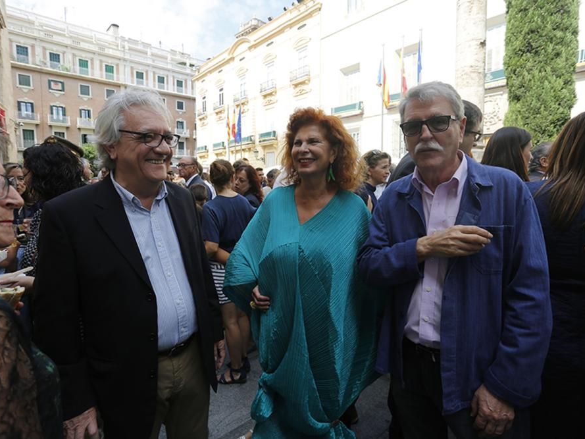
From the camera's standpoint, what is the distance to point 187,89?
48.1 meters

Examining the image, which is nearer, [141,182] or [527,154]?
[141,182]

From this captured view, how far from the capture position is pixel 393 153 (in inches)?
719

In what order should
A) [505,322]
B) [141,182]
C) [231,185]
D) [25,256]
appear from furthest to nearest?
[231,185], [25,256], [141,182], [505,322]

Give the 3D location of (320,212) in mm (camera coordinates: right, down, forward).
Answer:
(162, -42, 2027)

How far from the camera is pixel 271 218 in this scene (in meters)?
2.15

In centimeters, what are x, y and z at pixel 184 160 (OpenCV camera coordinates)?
(-201, -110, 648)

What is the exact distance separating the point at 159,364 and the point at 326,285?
0.93m

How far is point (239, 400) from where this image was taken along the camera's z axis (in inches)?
121

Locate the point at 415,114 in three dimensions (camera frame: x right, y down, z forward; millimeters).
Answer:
(578, -492, 1651)

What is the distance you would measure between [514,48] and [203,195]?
12.1m

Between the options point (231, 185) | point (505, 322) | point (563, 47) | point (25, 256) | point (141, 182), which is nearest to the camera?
point (505, 322)

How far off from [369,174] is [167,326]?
10.5ft

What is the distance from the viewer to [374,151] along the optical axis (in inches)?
173

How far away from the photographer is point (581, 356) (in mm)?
1587

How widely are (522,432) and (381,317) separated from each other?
78 cm

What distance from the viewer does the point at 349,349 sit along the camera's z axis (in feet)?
6.26

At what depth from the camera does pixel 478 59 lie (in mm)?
8322

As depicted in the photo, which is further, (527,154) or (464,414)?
(527,154)

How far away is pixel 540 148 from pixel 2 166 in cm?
416

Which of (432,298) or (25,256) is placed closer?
(432,298)

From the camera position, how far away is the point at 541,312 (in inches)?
55.1

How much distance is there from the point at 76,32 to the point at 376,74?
39.9m
